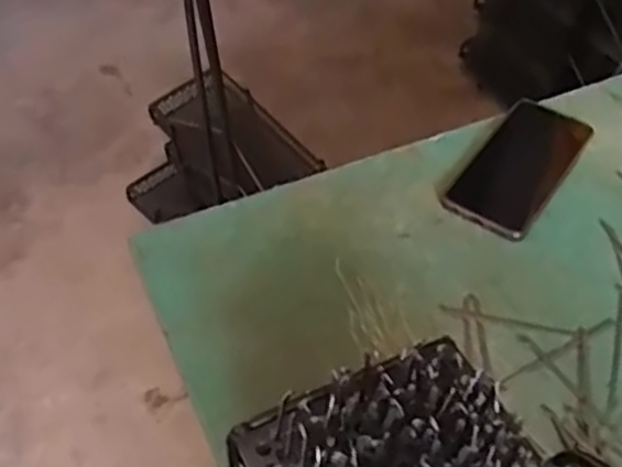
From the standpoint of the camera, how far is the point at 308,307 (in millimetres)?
570

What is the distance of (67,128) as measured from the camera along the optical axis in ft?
5.378

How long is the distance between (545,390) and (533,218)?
164 millimetres

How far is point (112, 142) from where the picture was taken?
1.628m

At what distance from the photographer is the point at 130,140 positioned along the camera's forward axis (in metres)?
1.627

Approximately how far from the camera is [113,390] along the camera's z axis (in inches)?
47.30

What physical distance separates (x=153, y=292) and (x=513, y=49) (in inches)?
46.58

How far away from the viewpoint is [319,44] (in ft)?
6.635

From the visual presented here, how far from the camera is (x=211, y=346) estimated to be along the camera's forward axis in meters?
0.547

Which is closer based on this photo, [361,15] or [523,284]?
[523,284]

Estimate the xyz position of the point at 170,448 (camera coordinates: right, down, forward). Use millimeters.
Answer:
(-216, 330, 1139)

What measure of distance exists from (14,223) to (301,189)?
99.2 centimetres

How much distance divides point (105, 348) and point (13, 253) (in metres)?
0.319

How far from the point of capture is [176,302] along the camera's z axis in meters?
0.562

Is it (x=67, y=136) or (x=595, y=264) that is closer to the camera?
(x=595, y=264)

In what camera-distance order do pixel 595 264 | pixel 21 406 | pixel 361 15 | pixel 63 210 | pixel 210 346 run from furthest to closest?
pixel 361 15 → pixel 63 210 → pixel 21 406 → pixel 595 264 → pixel 210 346

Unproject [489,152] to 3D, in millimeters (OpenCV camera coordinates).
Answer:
(161, -73, 678)

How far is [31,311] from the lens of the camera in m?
1.274

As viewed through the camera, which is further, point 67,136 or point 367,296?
point 67,136

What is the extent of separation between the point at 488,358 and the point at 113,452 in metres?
0.780

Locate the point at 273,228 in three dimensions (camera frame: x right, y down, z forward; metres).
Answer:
(-0.031, -0.004, 0.607)

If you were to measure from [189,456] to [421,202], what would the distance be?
666mm

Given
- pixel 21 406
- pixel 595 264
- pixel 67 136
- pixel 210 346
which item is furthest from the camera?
pixel 67 136
